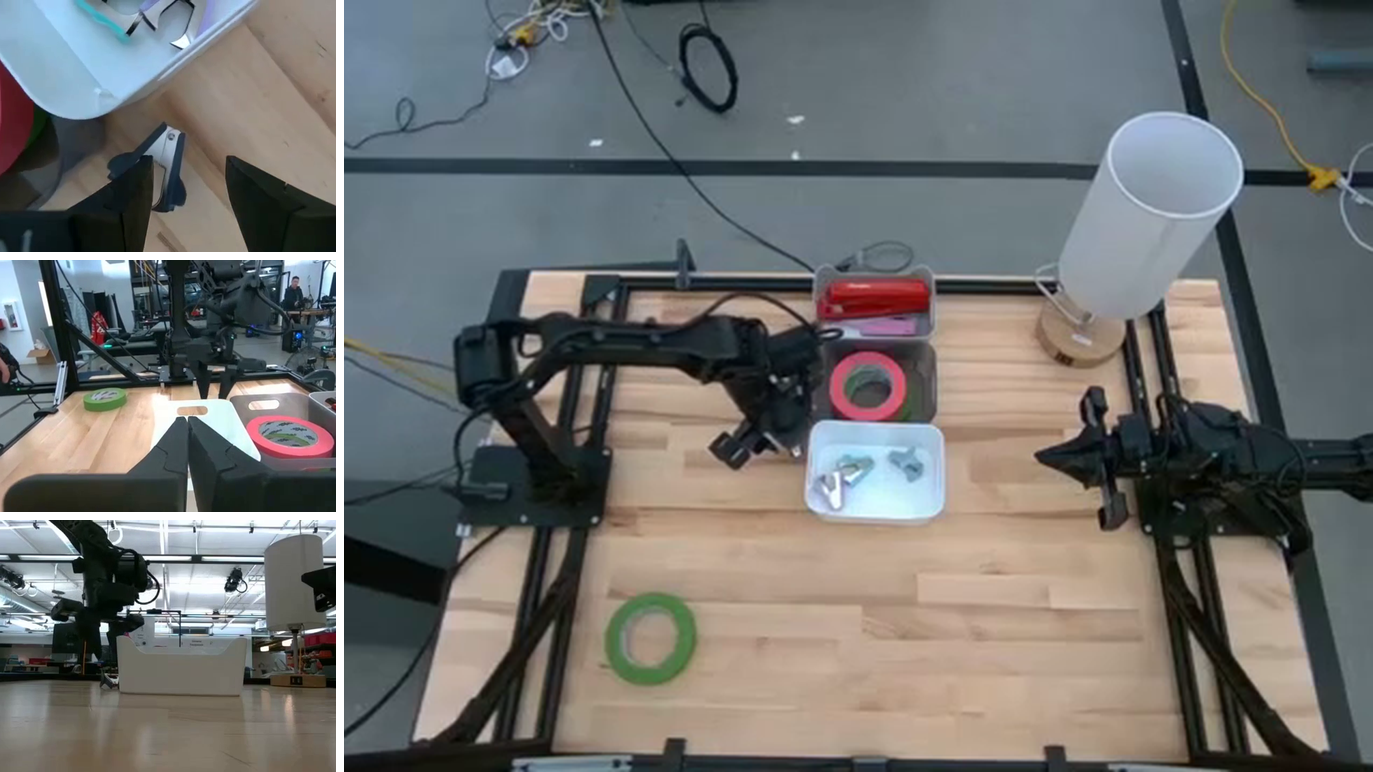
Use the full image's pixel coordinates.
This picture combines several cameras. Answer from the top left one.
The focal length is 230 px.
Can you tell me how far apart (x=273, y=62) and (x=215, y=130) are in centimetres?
6.3

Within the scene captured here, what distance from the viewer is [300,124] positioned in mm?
161

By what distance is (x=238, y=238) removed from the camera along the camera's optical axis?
0.166 meters

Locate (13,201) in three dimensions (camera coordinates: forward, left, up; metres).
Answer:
(0.170, 0.117, -0.057)

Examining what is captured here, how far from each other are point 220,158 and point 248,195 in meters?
0.085

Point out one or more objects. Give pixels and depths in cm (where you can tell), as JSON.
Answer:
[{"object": "dark staple remover", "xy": [164, 166], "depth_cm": 14.8}, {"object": "white bin", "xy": [85, 77]}]

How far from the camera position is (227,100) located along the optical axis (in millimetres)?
162

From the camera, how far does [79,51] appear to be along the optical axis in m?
0.160

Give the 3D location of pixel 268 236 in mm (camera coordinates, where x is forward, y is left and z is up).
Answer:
(68, -31, -34)

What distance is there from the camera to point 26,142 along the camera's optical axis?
0.475 ft

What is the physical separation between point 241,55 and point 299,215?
12.8cm

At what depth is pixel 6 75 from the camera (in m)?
0.117

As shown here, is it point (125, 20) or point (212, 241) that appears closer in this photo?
point (125, 20)

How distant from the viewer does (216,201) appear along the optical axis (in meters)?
0.165

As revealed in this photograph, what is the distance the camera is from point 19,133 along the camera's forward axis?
12.5 centimetres

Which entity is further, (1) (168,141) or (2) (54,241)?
(1) (168,141)

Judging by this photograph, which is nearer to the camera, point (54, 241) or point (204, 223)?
point (54, 241)

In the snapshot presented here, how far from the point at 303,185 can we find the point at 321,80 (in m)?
0.077
